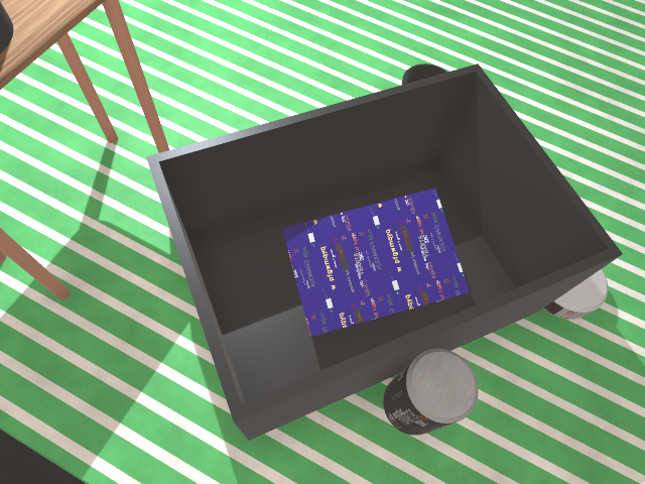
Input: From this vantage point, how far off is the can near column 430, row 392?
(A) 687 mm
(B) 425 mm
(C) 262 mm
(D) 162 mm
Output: (B)
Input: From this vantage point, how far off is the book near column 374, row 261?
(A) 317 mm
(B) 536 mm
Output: (B)
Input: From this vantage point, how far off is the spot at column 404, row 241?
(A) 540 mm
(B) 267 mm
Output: (A)
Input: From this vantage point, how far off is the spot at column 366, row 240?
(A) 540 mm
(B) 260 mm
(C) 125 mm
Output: (A)
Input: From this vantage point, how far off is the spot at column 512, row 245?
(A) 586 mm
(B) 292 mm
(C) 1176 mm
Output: (A)
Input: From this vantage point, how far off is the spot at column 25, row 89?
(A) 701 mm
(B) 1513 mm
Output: (A)
